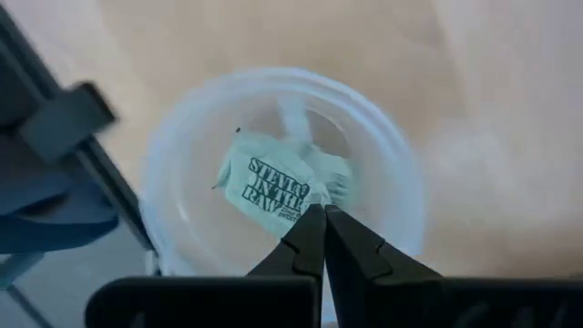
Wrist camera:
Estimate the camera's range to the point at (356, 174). 15.8 cm
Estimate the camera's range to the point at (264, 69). 14.7 cm
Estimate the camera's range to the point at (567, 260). 15.9 cm
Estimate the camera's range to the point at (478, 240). 16.2 cm
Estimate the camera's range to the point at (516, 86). 13.3 cm
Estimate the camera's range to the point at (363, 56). 13.8 cm
